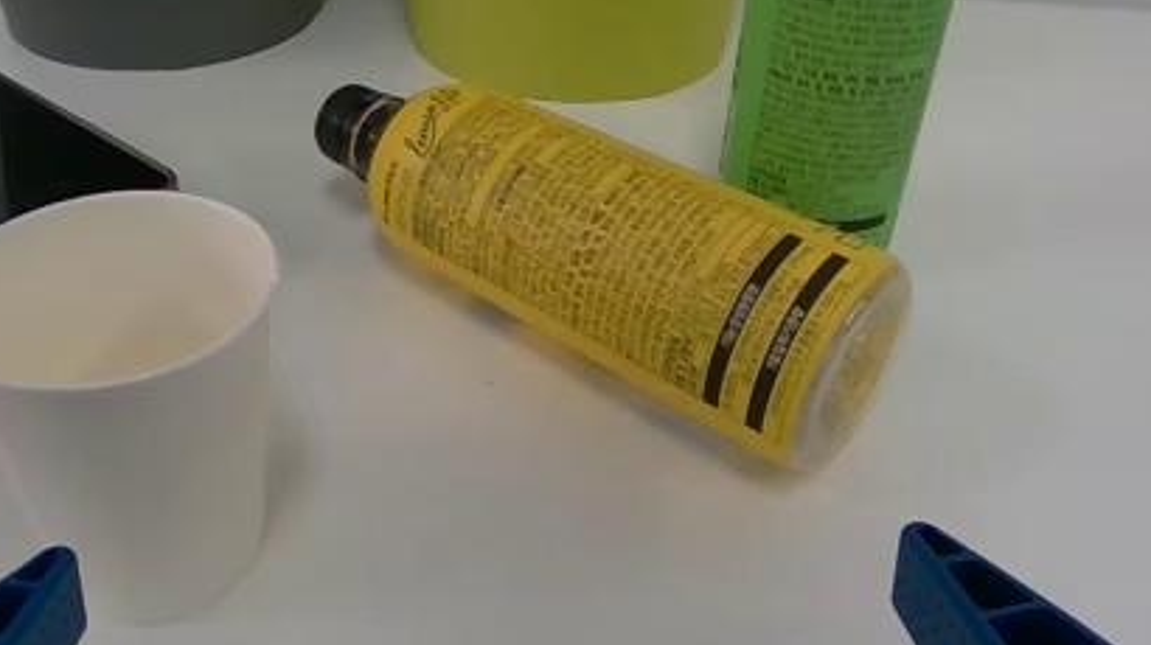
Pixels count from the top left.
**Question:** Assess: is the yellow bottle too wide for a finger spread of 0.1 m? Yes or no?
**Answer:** no

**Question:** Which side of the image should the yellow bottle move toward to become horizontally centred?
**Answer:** left

